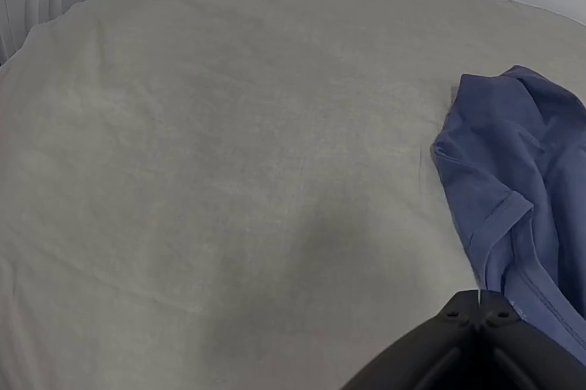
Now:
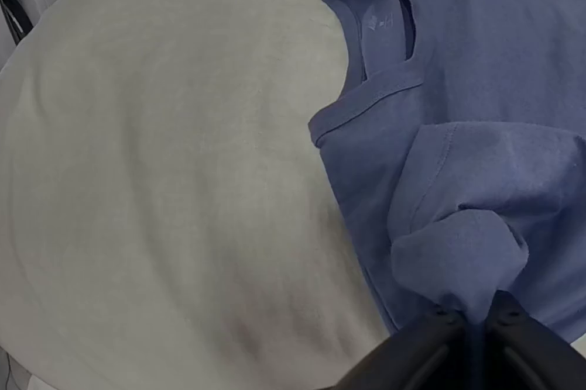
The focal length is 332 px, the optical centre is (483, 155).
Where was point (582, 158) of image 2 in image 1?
moved
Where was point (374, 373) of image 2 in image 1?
on the gripper
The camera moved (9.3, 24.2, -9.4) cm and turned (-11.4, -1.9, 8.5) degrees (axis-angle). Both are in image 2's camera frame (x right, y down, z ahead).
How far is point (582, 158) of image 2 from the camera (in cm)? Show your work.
Match in image 1: it moved, so can't triangulate
Estimated depth ~ 17.0 cm
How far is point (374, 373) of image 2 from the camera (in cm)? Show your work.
Match in image 1: it moves with the camera, so can't triangulate
Estimated depth ~ 6.2 cm
